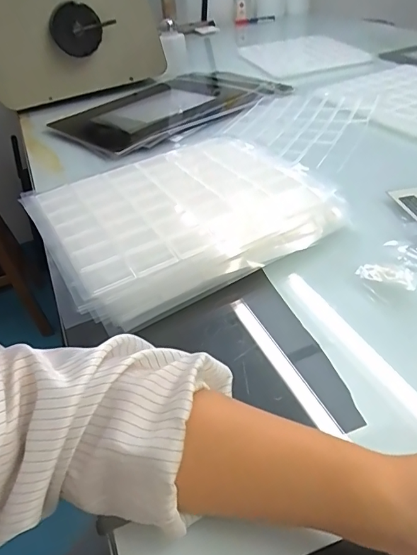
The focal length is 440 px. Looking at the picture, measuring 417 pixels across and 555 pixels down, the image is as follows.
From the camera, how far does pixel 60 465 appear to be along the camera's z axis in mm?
244

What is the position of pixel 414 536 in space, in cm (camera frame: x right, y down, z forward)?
(9.0, 11.3, 19.5)

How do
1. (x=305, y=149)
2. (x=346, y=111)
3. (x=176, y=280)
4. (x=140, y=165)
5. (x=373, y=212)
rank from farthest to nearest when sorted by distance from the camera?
(x=346, y=111) → (x=305, y=149) → (x=140, y=165) → (x=373, y=212) → (x=176, y=280)

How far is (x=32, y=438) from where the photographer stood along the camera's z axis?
0.24 meters

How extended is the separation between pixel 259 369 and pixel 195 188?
237 mm

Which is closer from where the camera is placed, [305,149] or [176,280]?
[176,280]

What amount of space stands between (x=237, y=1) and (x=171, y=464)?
162.1 cm

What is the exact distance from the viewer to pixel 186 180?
52.9 cm

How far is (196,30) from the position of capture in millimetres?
1436

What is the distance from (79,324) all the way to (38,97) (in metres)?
1.08

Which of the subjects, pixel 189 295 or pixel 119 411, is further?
pixel 189 295

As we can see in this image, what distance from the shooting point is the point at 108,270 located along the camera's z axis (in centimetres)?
40.1

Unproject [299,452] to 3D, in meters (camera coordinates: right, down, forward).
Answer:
(0.044, 0.085, 0.216)

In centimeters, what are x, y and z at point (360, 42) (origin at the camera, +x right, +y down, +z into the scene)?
(60.3, -93.3, 176.4)

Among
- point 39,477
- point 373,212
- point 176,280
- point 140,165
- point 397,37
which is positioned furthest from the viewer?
point 397,37

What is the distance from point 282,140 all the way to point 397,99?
0.22 metres

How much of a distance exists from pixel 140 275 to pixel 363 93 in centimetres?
61.6

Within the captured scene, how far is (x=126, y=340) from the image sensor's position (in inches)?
11.63

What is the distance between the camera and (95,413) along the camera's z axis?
0.25 metres

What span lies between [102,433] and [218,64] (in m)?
1.62

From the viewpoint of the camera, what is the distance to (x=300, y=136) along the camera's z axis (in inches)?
27.74

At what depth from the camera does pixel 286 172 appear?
0.51 m

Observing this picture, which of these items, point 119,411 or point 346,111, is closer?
point 119,411
